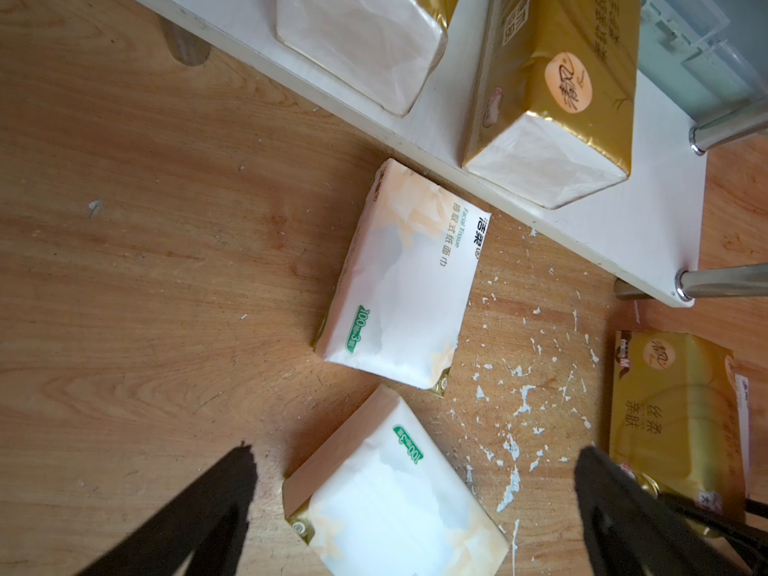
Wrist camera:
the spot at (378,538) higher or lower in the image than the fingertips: lower
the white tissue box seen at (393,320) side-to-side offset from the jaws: left: 1.0 centimeters
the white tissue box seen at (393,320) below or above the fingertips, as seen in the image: above
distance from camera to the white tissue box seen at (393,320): 20.7 centimeters
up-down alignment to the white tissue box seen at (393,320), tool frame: down: 2.8 centimeters
